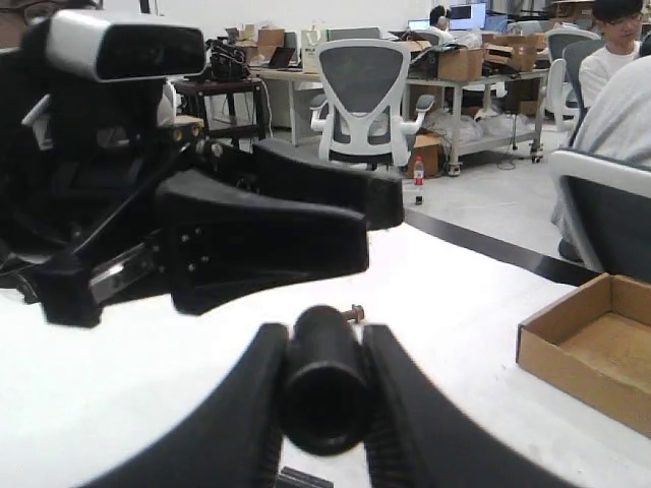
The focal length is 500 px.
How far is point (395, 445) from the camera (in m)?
0.08
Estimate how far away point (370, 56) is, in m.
2.52
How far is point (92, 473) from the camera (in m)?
0.35
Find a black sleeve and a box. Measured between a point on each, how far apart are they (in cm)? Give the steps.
Black sleeve: pixel (323, 390), depth ≈ 9.3 cm
Box: pixel (590, 341), depth ≈ 46.8 cm
Difference across the image ≈ 25.9 cm
Depth difference = 46.8 - 9.3 = 37.5 cm
Total distance = sqrt(difference across the image^2 + depth difference^2) = sqrt(25.9^2 + 37.5^2) = 45.6 cm
